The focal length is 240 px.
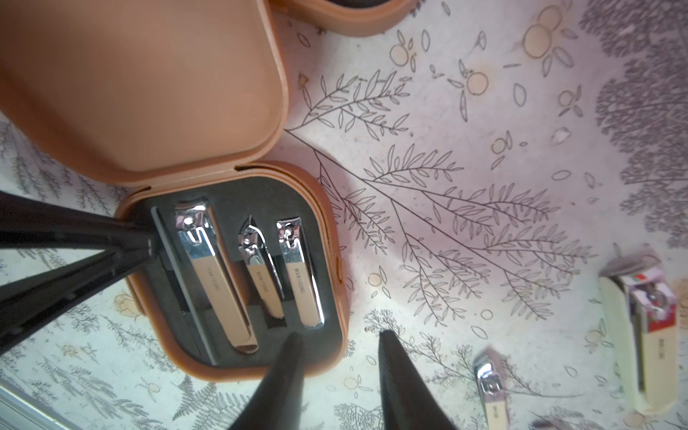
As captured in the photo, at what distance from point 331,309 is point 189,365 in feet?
0.302

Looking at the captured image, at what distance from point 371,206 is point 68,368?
0.249 metres

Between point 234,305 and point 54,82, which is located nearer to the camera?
point 54,82

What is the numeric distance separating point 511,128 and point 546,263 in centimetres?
6.6

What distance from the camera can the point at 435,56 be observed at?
9.9 cm

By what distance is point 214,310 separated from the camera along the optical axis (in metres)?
0.130

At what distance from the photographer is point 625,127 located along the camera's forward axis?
0.327ft

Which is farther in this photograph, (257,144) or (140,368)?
(140,368)

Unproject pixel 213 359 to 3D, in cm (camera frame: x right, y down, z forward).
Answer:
(-7.3, 8.0, 14.0)

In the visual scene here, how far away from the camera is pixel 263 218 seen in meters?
0.113

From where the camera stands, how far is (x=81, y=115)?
9.5 centimetres

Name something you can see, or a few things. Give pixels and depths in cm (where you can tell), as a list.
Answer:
- cream-handled clipper (639, 335)
- small clipper (491, 390): 13.0 cm
- grey file (186, 290): 12.9 cm
- open brown case (238, 372): 14.3 cm

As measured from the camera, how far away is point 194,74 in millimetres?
91

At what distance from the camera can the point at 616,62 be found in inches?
3.69

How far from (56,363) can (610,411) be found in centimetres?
36.9

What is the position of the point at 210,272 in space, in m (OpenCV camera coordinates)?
(-0.065, 0.028, 0.121)

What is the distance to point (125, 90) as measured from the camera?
0.303 feet

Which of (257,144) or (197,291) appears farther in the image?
(197,291)
